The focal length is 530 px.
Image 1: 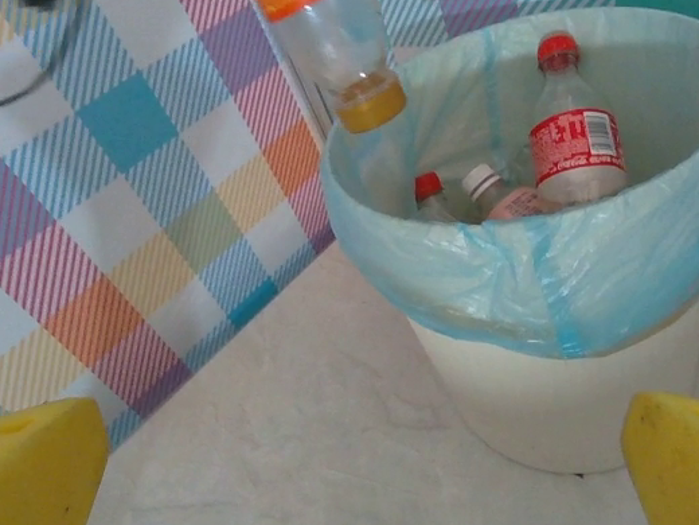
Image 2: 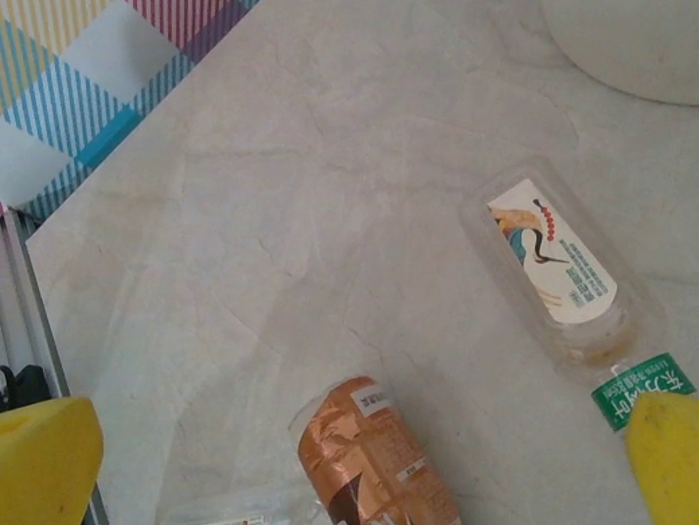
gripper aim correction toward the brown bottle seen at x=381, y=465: right 11 millimeters / down 142 millimeters
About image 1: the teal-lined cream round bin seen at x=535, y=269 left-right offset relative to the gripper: right 86 millimeters
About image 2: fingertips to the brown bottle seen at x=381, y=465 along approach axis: 107 millimeters
